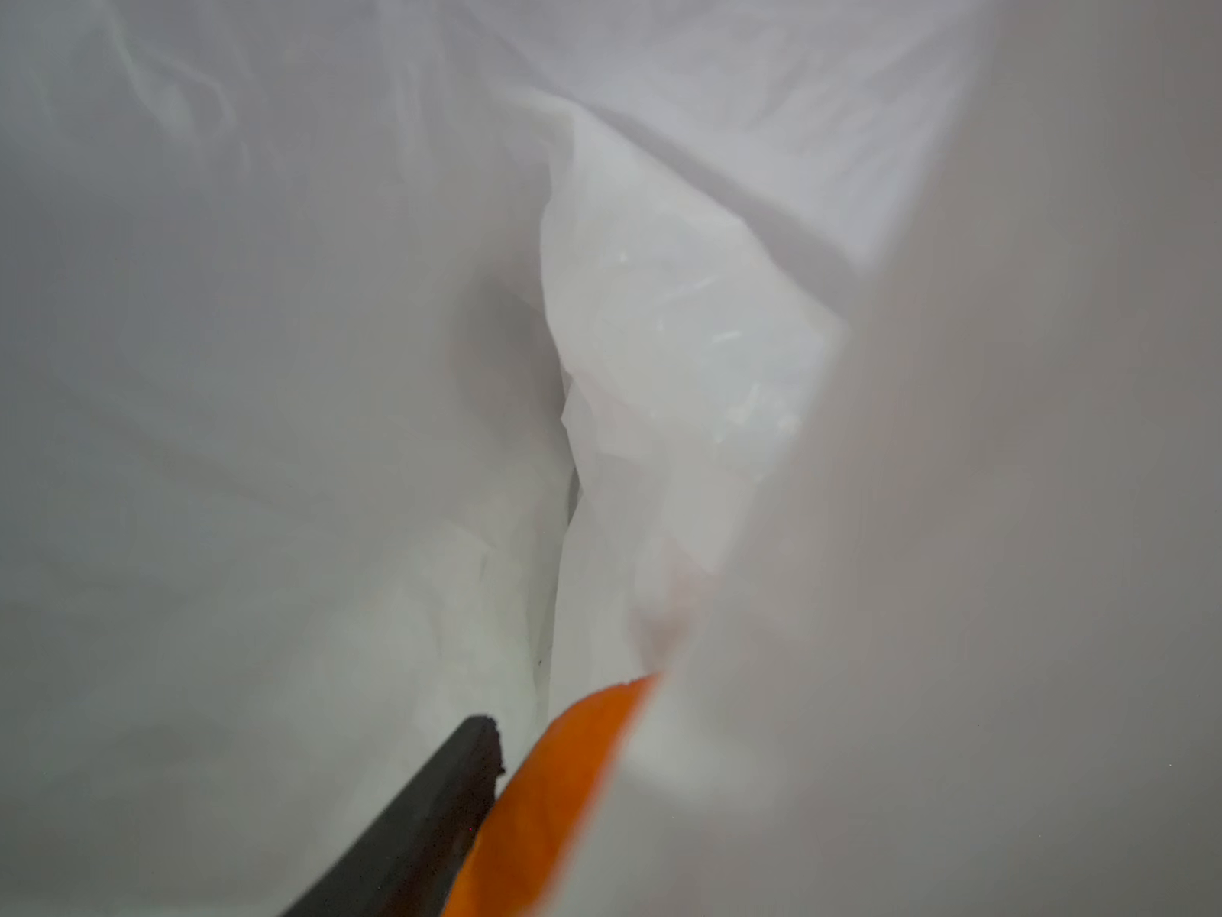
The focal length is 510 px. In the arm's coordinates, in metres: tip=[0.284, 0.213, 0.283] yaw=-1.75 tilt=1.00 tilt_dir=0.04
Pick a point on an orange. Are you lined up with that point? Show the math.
Orange: pixel (563, 793)
Going straight down, the gripper lands at: (662, 737)
Gap right in the image ≈ 0.002 m
Gap up in the image ≈ -0.006 m
Image right, in the arm's axes = (cos(yaw), sin(yaw)) = (cos(-1.75), sin(-1.75)) = (-0.178, -0.984)
Image up, in the arm's axes = (-sin(yaw), cos(yaw)) = (0.984, -0.178)
Move = gap right × image right + gap up × image up = 0.002 × (-0.178, -0.984) + (-0.006) × (0.984, -0.178) = (-0.006, -0.001) m
Target = tip + move = (0.284, 0.213) + (-0.006, -0.001) = (0.278, 0.212) m
Length of the move = √((-0.006)² + (-0.001)²) = 0.006 m
Lined up (within 0.02 m)? 0.006 < 0.02, so yes
